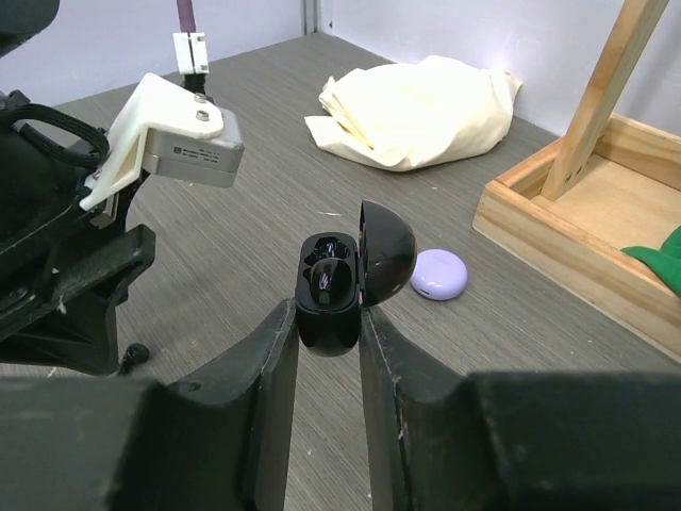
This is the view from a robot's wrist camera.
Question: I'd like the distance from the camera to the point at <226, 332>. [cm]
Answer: around 32.7 cm

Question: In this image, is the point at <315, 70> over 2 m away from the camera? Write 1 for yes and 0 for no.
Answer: 0

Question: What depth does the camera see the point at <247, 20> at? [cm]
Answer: around 75.0 cm

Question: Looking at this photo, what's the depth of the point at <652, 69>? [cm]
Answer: around 45.9 cm

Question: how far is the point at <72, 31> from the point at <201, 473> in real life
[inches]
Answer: around 28.9 in

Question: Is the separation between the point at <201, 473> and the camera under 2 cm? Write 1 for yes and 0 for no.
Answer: 0

